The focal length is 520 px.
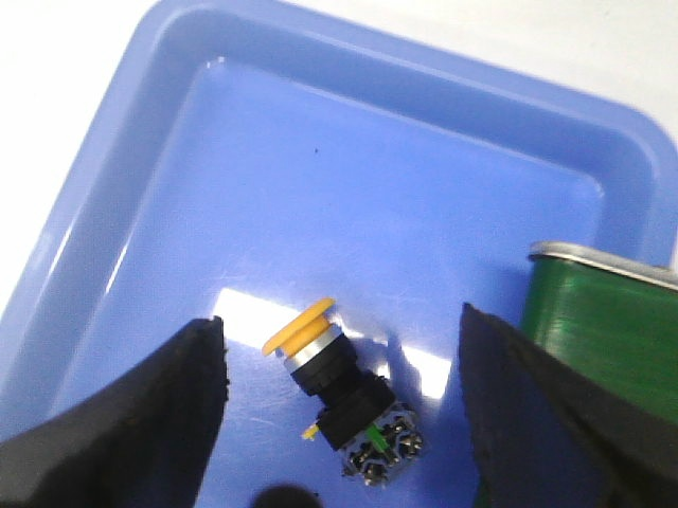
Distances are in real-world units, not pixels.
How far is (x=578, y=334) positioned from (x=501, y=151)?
113mm

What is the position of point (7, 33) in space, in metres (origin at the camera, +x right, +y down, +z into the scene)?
(-0.181, -0.108, 0.285)

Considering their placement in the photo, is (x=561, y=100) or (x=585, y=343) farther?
(x=561, y=100)

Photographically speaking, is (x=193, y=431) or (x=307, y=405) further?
(x=307, y=405)

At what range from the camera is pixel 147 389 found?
3.24 inches

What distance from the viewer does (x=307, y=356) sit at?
0.697 ft

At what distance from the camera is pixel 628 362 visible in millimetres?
178

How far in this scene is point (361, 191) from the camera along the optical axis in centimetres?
26.1

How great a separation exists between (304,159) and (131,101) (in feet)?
0.278

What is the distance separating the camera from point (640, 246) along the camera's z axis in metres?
0.223

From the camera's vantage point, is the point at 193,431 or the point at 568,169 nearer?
the point at 193,431

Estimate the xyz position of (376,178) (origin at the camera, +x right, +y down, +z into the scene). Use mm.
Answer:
(19, -26, 262)

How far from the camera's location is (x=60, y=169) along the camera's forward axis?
0.266 m

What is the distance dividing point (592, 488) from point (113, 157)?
0.752 feet

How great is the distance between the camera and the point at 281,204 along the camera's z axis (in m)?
0.261

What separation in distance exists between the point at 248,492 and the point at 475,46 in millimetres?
246

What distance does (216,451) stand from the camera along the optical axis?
9.35 inches
